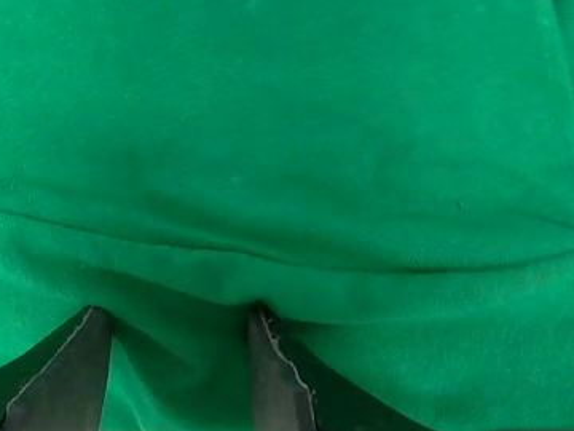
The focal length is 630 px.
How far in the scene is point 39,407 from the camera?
83mm

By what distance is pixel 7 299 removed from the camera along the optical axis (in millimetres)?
141

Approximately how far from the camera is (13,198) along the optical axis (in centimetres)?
13.3

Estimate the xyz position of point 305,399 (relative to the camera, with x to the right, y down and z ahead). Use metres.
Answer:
(0.003, 0.027, 0.090)

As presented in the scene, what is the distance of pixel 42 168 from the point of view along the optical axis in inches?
5.14

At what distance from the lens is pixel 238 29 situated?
12.0 centimetres

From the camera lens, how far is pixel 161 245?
13.4 cm

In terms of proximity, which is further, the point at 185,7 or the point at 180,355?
the point at 180,355

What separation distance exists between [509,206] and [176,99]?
0.068 m

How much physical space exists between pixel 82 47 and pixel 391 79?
61 mm

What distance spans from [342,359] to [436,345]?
0.067 feet

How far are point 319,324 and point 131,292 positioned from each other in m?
0.043

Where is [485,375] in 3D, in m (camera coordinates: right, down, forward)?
(0.043, 0.035, 0.141)

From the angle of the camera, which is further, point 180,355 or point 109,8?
point 180,355

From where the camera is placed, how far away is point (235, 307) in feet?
0.459

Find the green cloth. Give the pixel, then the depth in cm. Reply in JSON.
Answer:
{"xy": [172, 66], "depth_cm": 12.2}

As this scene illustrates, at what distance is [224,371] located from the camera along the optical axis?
147mm
